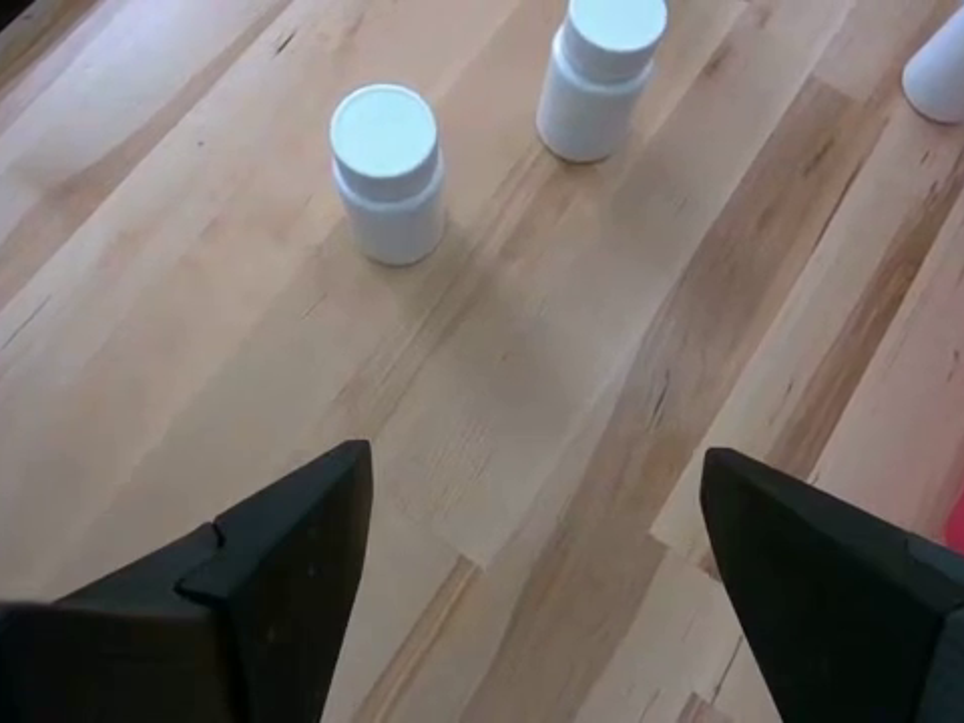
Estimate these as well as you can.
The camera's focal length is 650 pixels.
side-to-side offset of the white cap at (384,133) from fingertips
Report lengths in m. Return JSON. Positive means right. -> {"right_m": -0.045}
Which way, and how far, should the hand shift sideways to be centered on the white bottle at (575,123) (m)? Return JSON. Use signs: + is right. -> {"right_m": 0.025}
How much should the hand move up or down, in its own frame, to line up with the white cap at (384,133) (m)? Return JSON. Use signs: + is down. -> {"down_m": -0.055}
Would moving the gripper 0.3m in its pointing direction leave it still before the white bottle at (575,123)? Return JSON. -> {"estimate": false}
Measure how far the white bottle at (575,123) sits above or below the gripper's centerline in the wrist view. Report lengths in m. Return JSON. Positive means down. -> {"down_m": -0.059}
